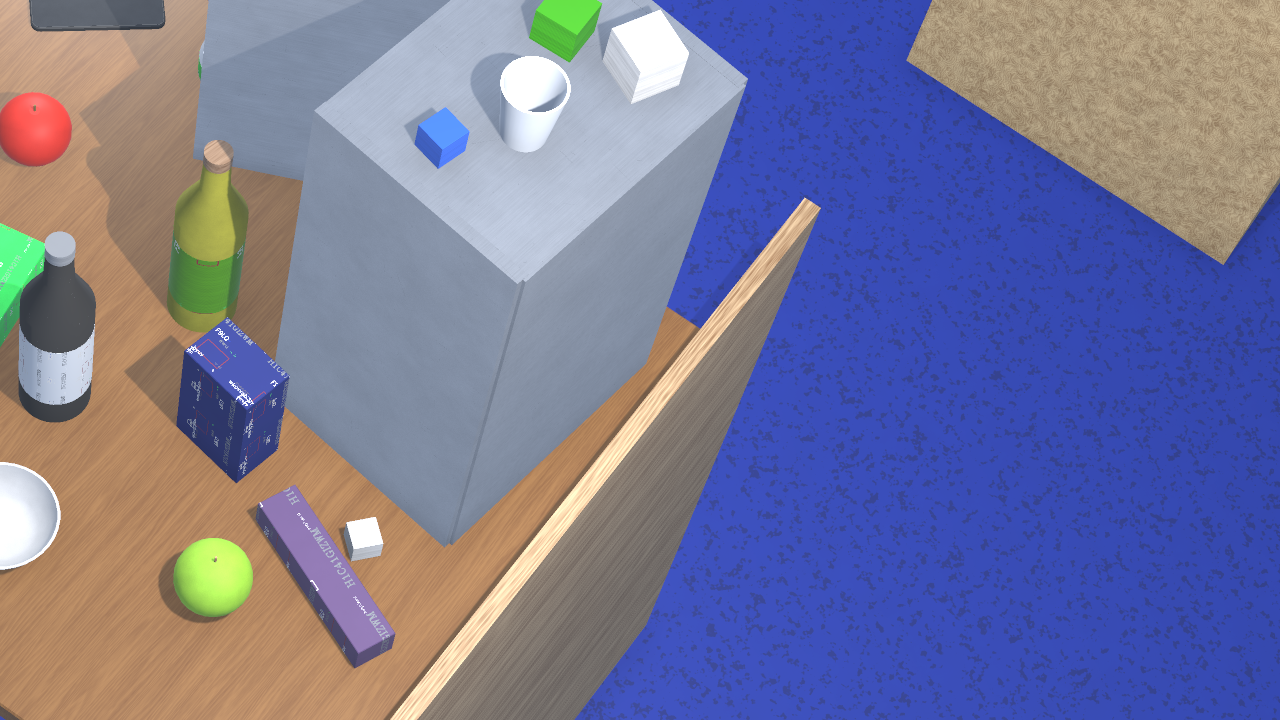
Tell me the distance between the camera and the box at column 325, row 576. 3.33 m.
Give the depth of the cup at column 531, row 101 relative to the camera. 3.02 m.
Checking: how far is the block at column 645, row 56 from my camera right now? 3.03 m.
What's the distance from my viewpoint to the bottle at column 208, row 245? 3.34 m.
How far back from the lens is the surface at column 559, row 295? 3.08 m.
